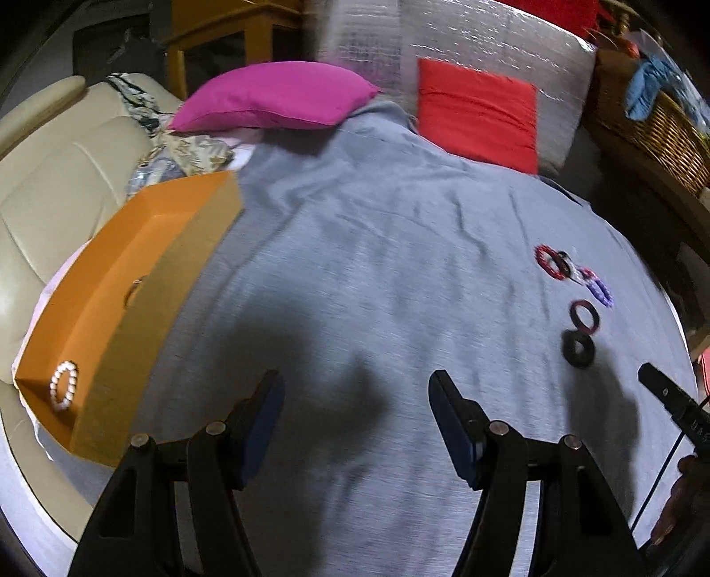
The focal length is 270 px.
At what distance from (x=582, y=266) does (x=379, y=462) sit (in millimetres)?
402

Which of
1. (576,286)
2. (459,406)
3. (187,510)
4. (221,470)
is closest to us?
(221,470)

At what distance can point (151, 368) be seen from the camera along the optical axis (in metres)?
0.195

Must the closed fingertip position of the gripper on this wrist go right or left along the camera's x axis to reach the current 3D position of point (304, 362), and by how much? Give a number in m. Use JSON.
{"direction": "left", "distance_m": 0.039}

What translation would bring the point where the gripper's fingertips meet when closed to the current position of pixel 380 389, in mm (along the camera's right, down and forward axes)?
(20, 28, 68)

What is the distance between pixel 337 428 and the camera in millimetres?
177

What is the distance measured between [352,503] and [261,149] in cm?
58.5

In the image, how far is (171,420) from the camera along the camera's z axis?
167 mm

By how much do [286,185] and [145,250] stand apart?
0.242m

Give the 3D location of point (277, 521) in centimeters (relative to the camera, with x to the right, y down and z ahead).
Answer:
(-5.0, 14.2, 13.2)

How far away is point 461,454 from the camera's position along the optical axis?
7.2 cm

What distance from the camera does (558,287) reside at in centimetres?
27.1

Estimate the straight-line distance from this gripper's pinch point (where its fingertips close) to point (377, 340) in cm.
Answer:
9.8

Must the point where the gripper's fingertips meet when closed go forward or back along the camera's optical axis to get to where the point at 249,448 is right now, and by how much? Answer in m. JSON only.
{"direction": "back", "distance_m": 0.056}

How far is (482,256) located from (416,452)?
235mm

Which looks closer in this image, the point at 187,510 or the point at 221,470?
the point at 221,470

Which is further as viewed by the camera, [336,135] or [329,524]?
[336,135]

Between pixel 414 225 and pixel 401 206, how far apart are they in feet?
0.162

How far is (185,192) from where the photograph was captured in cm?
32.8

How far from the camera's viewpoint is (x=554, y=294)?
26.3cm

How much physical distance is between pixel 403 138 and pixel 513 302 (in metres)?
0.426

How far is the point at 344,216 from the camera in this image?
0.337m

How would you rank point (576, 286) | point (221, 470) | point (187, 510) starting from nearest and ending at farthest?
1. point (221, 470)
2. point (187, 510)
3. point (576, 286)

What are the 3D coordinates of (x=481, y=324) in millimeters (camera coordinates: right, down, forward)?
(119, 18, 237)

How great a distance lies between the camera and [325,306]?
0.805 ft

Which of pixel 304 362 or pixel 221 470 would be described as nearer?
pixel 221 470

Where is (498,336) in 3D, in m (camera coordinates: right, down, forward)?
(0.134, 0.029, 0.229)
